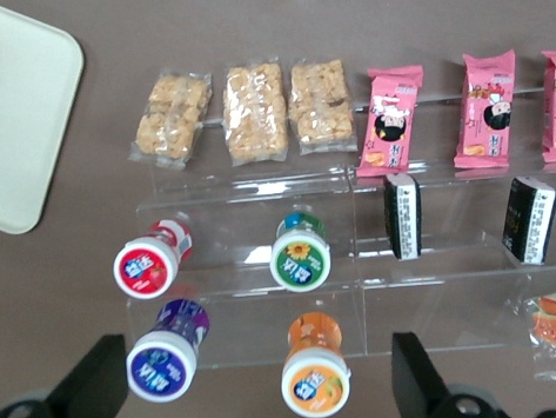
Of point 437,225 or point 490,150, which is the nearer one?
point 490,150

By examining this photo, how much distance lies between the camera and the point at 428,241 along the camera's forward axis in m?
0.566

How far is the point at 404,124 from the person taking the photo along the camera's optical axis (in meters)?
0.472

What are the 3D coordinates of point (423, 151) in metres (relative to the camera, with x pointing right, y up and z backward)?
(0.177, 0.070, -0.542)

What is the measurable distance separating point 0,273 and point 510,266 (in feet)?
2.180

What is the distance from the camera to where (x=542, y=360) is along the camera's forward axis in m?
0.409

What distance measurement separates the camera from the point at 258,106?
50.6 cm

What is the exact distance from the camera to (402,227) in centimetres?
43.0

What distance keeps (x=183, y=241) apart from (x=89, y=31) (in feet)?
0.927

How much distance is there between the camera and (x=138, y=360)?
36.9 cm

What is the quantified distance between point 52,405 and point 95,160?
0.506m

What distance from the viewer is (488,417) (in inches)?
3.69

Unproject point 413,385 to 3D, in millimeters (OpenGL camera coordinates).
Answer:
(34, -44, -114)

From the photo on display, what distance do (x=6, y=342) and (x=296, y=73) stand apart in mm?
533

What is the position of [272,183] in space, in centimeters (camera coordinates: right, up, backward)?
(-0.7, 3.3, -56.1)

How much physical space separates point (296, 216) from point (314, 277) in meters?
0.084

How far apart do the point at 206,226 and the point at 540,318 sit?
37.9cm

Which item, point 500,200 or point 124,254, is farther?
point 500,200

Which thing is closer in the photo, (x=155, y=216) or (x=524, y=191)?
(x=524, y=191)

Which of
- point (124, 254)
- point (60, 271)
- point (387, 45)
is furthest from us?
point (60, 271)

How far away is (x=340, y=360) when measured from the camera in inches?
14.88

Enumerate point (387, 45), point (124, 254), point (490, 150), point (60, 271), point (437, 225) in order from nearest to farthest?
point (124, 254) → point (490, 150) → point (387, 45) → point (437, 225) → point (60, 271)

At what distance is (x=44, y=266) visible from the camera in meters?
0.609
